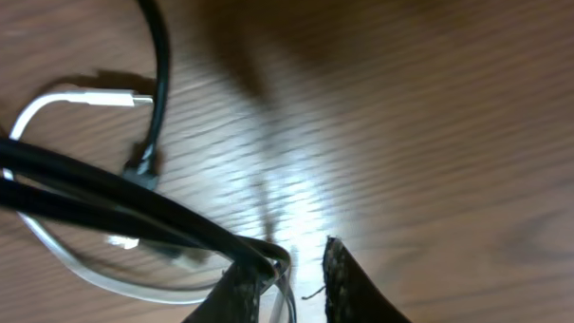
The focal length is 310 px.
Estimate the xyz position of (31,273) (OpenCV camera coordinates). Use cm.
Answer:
(-13.5, 5.9, 16.1)

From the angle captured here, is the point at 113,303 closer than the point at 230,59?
No

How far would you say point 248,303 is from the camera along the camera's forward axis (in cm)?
6.6

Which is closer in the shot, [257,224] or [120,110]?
[120,110]

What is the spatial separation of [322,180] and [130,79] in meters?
0.09

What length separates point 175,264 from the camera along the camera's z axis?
0.545 ft

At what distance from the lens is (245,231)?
0.16 meters

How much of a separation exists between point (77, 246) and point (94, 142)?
6.2 centimetres

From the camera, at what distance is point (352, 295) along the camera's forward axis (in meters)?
0.07

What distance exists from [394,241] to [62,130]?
0.17m

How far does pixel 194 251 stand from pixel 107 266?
4.8cm

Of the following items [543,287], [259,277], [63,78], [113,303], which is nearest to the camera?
[259,277]

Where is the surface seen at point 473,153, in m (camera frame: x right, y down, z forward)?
(0.091, -0.004, 0.149)

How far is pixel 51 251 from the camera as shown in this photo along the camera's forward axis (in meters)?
0.16

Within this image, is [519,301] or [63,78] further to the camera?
[519,301]

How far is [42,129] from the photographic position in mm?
128

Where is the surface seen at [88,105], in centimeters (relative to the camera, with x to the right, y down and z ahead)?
(-8.2, -2.3, 12.5)

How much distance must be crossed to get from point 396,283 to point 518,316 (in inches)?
3.93

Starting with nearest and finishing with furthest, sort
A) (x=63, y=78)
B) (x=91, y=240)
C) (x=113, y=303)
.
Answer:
(x=63, y=78), (x=91, y=240), (x=113, y=303)

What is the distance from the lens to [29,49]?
0.377ft

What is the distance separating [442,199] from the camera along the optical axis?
16.0 centimetres

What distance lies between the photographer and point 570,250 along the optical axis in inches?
7.21

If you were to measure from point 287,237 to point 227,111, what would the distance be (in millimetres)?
73
